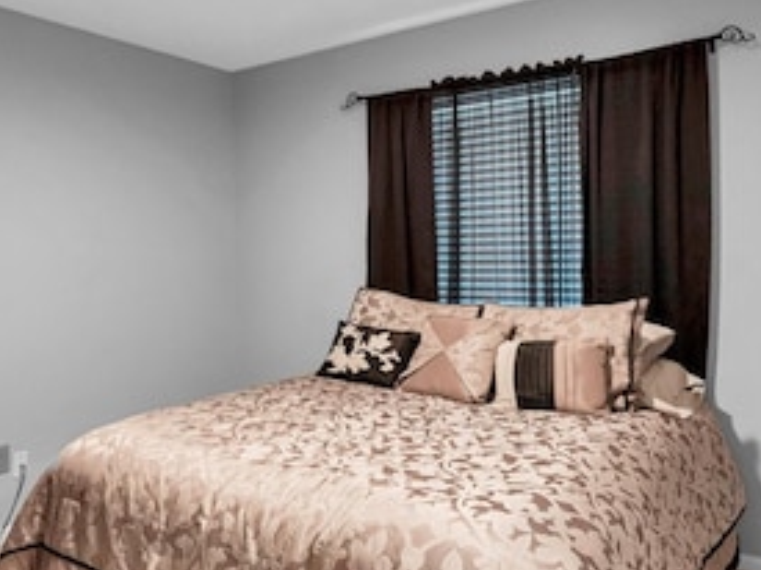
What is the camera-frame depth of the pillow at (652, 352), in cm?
277.1
